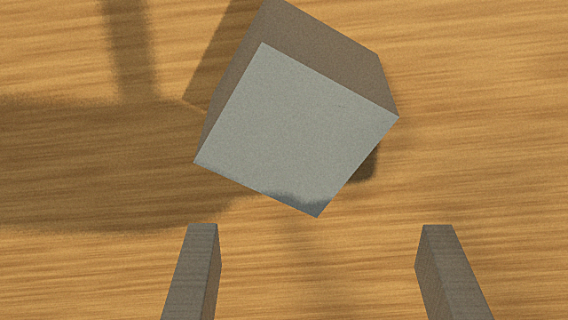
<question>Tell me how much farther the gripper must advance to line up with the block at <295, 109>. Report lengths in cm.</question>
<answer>1.5 cm in the pointing direction.</answer>
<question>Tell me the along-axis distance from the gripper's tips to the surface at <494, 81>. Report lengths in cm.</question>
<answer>Roughly 6.0 cm.</answer>
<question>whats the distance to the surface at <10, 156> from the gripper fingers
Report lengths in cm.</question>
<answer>14.3 cm, roughly.</answer>
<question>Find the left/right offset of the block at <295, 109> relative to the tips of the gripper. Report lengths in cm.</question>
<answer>Roughly 0.8 cm to the left.</answer>
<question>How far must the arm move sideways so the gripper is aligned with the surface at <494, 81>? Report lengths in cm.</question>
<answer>Probably 6.9 cm to the right.</answer>
